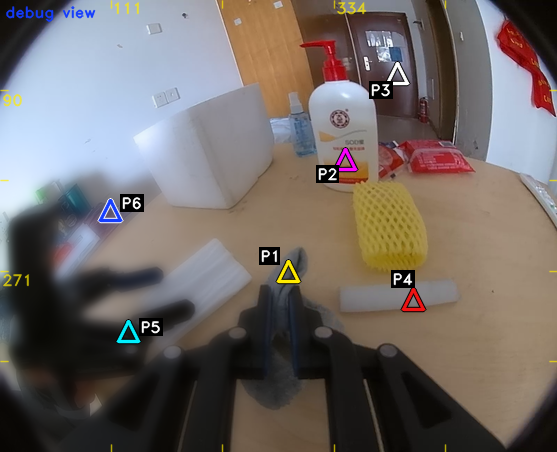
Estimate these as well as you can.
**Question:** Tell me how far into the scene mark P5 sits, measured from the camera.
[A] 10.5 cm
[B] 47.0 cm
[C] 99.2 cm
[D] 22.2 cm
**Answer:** [A] 10.5 cm

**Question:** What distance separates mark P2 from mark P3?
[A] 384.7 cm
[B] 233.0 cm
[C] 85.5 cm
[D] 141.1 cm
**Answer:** [A] 384.7 cm

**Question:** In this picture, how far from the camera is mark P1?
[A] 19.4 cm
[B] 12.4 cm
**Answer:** [B] 12.4 cm

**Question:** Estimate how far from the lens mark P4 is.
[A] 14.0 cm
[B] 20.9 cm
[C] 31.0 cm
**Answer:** [A] 14.0 cm

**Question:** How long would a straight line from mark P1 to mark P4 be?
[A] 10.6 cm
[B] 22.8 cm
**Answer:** [A] 10.6 cm

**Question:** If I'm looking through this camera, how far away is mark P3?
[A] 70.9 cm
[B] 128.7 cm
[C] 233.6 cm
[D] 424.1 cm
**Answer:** [C] 233.6 cm

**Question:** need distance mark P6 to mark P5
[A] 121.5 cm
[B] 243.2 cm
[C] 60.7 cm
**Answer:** [C] 60.7 cm

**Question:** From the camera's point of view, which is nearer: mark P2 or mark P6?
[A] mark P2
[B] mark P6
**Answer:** [A] mark P2

